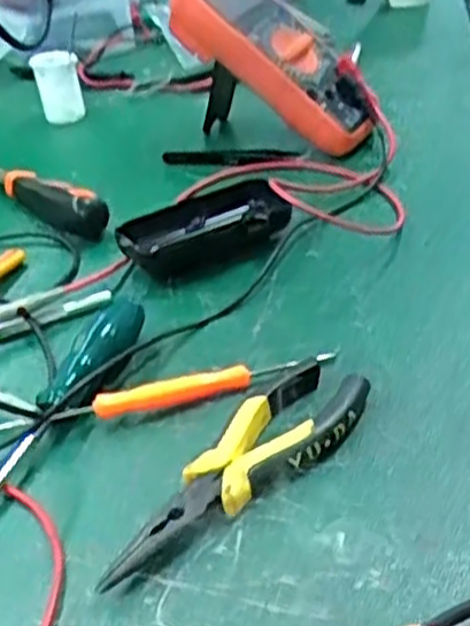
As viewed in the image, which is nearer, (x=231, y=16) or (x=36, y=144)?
(x=231, y=16)

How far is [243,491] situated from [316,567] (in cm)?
4.6

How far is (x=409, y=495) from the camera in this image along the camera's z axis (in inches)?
13.99

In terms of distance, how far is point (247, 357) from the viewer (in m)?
0.456

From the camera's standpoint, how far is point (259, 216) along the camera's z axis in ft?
1.819

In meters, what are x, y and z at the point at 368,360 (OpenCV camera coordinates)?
(0.069, 0.024, 0.428)

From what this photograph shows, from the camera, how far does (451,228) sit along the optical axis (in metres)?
0.533

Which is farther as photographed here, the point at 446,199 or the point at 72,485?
the point at 446,199

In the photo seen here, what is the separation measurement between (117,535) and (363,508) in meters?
0.107

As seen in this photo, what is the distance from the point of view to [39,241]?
57.8 cm

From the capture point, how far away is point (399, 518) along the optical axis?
345mm

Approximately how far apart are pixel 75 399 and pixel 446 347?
0.194 metres

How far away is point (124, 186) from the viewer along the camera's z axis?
0.689 metres

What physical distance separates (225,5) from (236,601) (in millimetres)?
458

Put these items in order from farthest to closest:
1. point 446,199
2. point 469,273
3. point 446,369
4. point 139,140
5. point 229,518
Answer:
1. point 139,140
2. point 446,199
3. point 469,273
4. point 446,369
5. point 229,518

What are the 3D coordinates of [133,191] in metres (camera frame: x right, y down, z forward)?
(-0.080, -0.096, 0.681)

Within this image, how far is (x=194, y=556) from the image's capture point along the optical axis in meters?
0.342

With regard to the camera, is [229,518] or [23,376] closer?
[229,518]

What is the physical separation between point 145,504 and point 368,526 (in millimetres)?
98

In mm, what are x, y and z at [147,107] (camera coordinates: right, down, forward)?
(-77, -183, 774)

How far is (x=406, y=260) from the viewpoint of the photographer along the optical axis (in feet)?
1.681

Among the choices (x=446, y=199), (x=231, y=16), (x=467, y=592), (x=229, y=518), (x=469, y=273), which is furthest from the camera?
(x=231, y=16)

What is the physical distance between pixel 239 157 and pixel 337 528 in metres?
0.363
